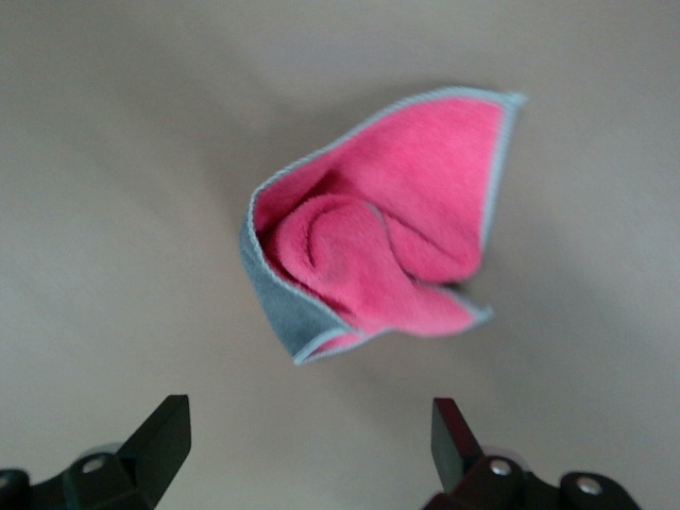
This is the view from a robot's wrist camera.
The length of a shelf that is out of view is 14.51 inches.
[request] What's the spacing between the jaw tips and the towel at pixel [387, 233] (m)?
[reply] 0.100 meters
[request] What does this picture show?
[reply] It shows a crumpled pink and blue-grey cloth on a plain pale surface, with two dark gripper fingers at the bottom edge.
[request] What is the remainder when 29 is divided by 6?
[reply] The remainder is 5.
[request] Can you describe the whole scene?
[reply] A soft pink cloth with a blue-grey underside and pale blue stitched edges lies bunched up on a plain, light grey-beige surface. Two black gripper fingers with visible screws reach in from the bottom corners. Soft shadows fall across the otherwise empty surface.
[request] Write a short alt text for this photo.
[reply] A crumpled pink cloth with light blue edging lies in front of a robot gripper.
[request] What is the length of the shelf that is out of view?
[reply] The shelf is 14.51 inches long.
